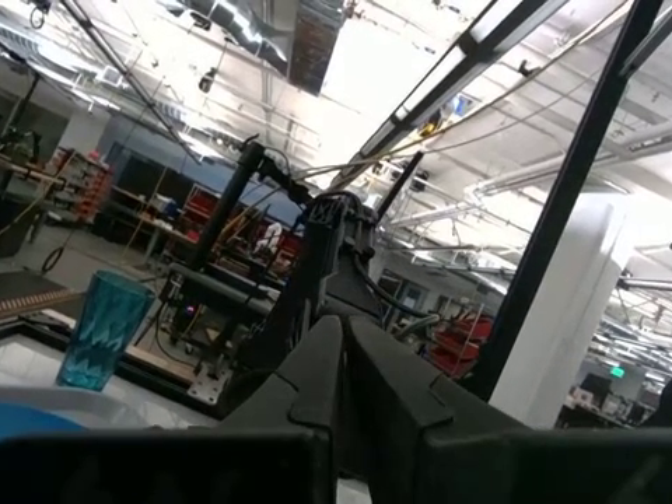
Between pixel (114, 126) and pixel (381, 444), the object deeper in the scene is pixel (114, 126).
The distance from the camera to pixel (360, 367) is 0.09m.
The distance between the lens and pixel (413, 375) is 0.07m.
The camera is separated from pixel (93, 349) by 0.61m.
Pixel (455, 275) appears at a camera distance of 5.13m.
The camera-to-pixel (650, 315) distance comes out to 4.88m.
